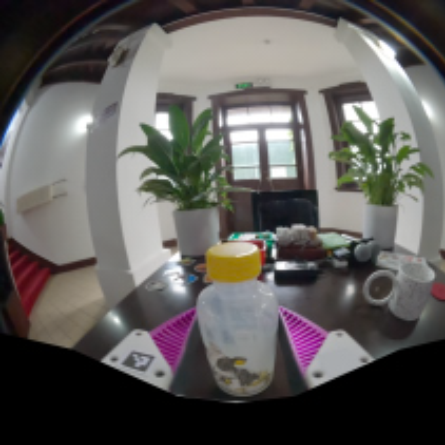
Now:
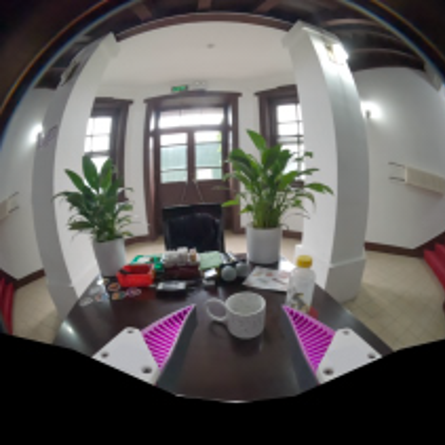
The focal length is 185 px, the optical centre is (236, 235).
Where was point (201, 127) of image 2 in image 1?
[271, 125]
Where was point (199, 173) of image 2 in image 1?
[273, 171]
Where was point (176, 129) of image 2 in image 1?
[245, 127]
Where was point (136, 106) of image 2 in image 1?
[199, 102]
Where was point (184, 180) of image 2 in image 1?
[257, 178]
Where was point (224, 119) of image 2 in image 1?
[293, 117]
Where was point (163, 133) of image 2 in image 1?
[232, 131]
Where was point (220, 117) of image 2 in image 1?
[288, 115]
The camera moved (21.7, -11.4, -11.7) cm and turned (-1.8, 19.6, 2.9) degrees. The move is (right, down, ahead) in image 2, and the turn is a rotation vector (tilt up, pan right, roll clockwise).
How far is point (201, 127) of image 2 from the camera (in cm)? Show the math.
Same point in image 1: (271, 125)
Lens distortion: too large to triangulate
Depth: about 330.6 cm
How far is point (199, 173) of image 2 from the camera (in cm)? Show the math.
Same point in image 1: (273, 171)
Lens distortion: small
Without the rotation = (273, 171) rotated by (1.8, -19.6, -2.9) degrees = (206, 165)
Parallax in y = 165 - 173 = -8 px, too small to triangulate
Depth: about 360.7 cm
